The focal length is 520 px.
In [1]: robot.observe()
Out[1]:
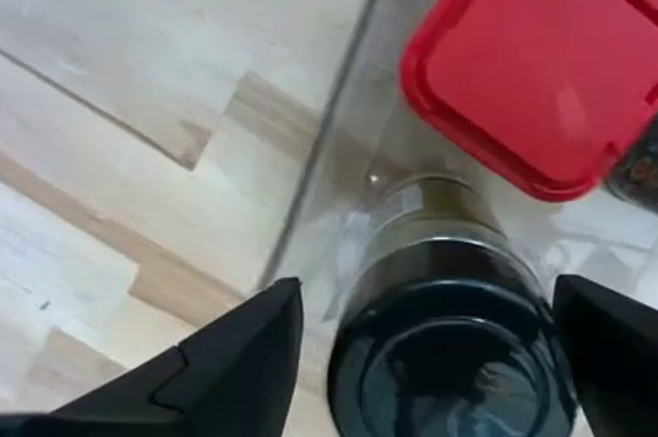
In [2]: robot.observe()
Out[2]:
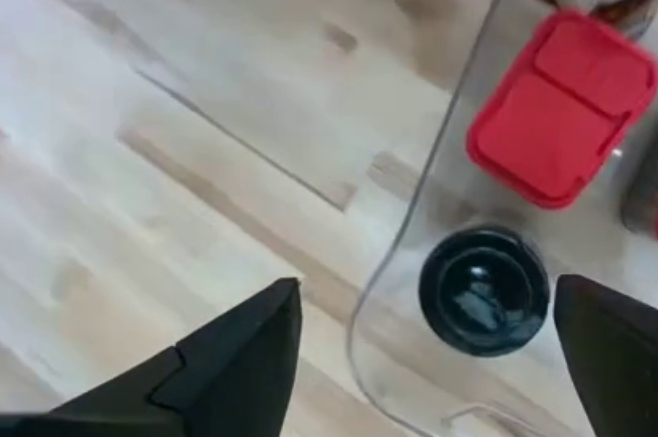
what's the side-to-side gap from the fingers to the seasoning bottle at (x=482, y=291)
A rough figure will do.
Right: 19mm.

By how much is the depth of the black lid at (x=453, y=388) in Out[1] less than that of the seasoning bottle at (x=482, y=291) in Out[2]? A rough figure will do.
87mm.

